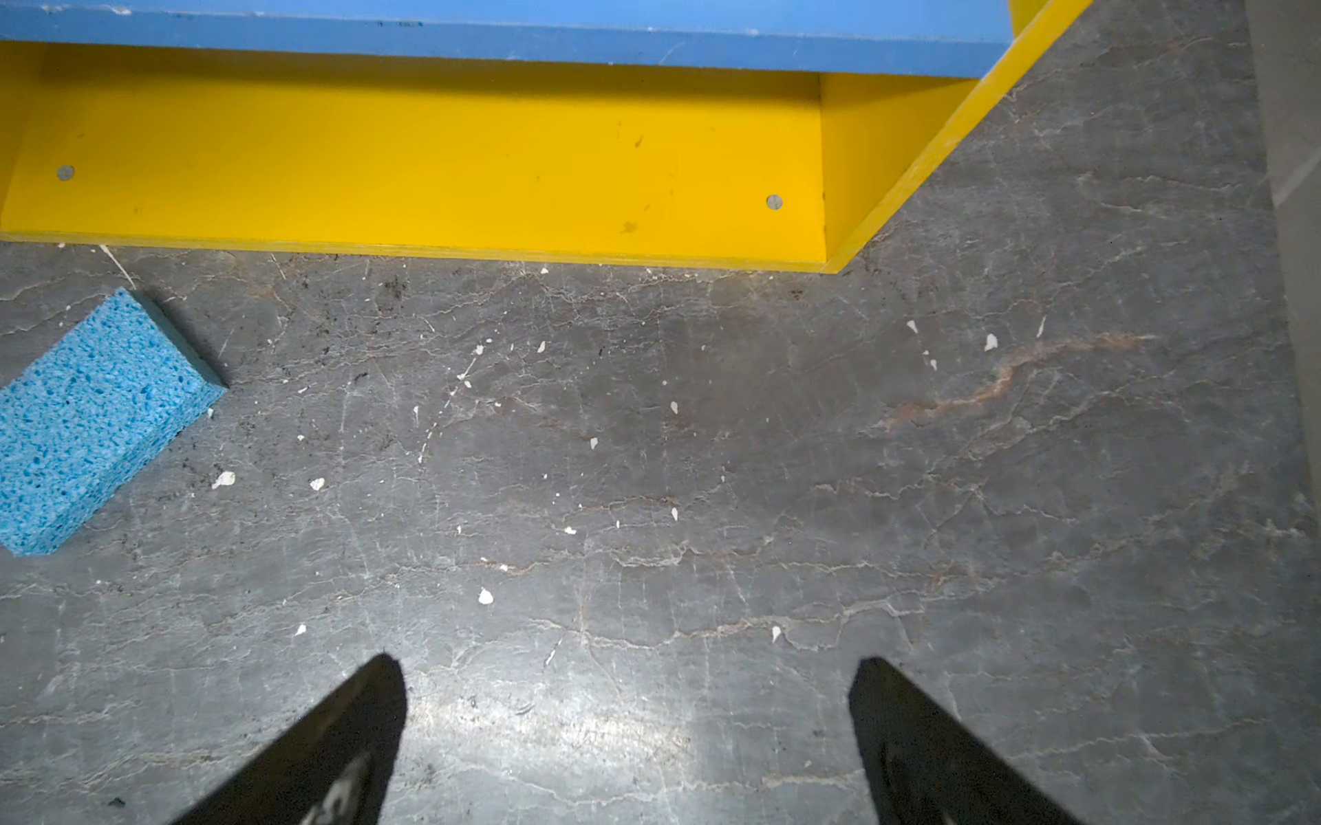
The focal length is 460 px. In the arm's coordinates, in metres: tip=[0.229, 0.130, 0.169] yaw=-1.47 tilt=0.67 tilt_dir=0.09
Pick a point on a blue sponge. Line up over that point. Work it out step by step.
Blue sponge: pixel (107, 397)
Going straight down, the gripper lands at: (635, 578)
Offset right in the picture ≈ -0.283 m
Offset up in the picture ≈ 0.086 m
Picture right, in the arm's axes = (cos(yaw), sin(yaw)) = (cos(-1.47), sin(-1.47)) = (0.101, -0.995)
Picture up, in the arm's axes = (-sin(yaw), cos(yaw)) = (0.995, 0.101)
Move = offset right · picture right + offset up · picture up = -0.283 · (0.101, -0.995) + 0.086 · (0.995, 0.101) = (0.057, 0.290) m
Goal = tip + move = (0.229, 0.130) + (0.057, 0.290) = (0.286, 0.420) m
Distance to move = √(0.057² + 0.290²) = 0.296 m
Lined up before moving (within 0.02 m)? 0.296 ≥ 0.02, so no
